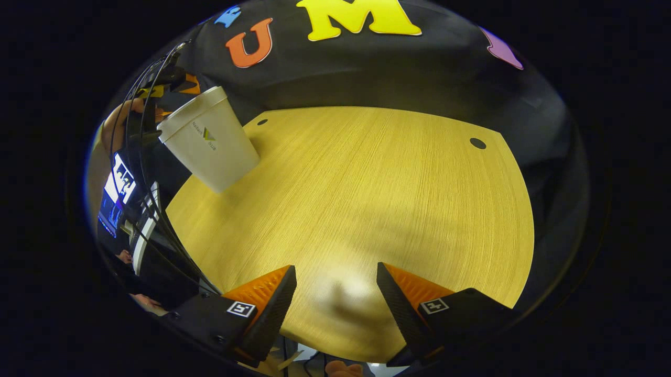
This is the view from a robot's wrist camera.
Question: Kindly provide the distance between the surface at (278, 278) and the counter seen at (367, 199). [meters] Reply in plain English.
Answer: Somewhere around 0.220 m.

Question: Relative to the camera, is the counter seen at (367, 199) nearer than the surface at (303, 86)? Write 1 for yes and 0 for no.
Answer: 1

Question: What's the distance from my viewpoint to the surface at (398, 285)? [meters] Reply in plain English.
Answer: Its depth is about 0.101 m.

Question: Note to self: check how much farther the surface at (273, 148) is from the camera than the surface at (390, 269). [meters] Reply in plain English.
Answer: by 0.346 m

Question: From the camera's point of view, is the surface at (419, 120) or the surface at (313, 266) farther away? Reply in plain English.
Answer: Looks like the surface at (419, 120).

Question: what's the real distance the surface at (303, 86) to the surface at (273, 148)
[meters] Reply in plain English.
Answer: Looks like 0.326 m.

